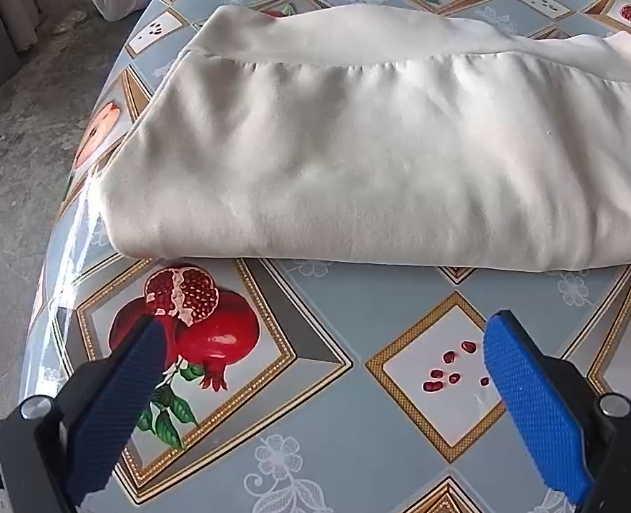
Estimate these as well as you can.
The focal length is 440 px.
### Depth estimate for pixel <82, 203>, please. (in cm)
Approx. 28.1 cm

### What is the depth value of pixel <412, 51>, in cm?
Approx. 30.3 cm

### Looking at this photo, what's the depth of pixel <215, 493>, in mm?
Approx. 188 mm

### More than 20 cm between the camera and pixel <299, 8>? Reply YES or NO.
YES

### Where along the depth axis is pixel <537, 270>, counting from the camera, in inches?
Approx. 8.9 in

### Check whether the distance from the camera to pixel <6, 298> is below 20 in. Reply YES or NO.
NO

